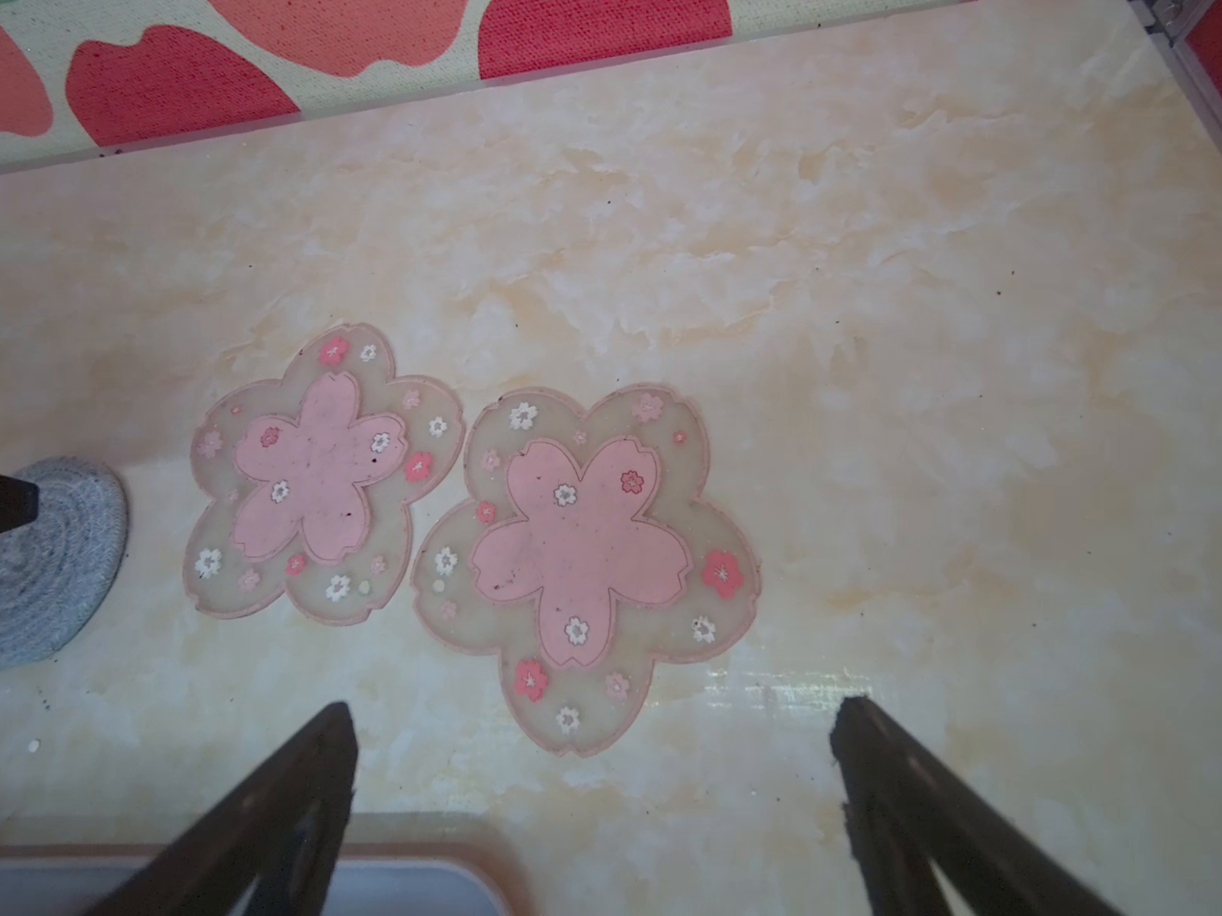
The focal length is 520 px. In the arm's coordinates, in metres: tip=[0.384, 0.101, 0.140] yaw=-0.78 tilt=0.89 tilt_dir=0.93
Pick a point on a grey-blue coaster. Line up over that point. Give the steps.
Grey-blue coaster: at (21, 587)
Spot straight below the gripper: (642, 702)
Offset right in the image ≈ -0.319 m
Offset up in the image ≈ 0.049 m
Image right, in the arm's axes = (cos(yaw), sin(yaw)) = (cos(-0.78), sin(-0.78)) = (0.711, -0.703)
Image up, in the arm's axes = (-sin(yaw), cos(yaw)) = (0.703, 0.711)
Move = offset right * image right + offset up * image up = -0.319 * (0.711, -0.703) + 0.049 * (0.703, 0.711) = (-0.192, 0.259) m
New position = tip + move = (0.384, 0.101) + (-0.192, 0.259) = (0.192, 0.360) m
Distance to move = sqrt((-0.192)^2 + 0.259^2) = 0.322 m
Lined up to begin with (within 0.02 m)? 0.322 >= 0.02, so no
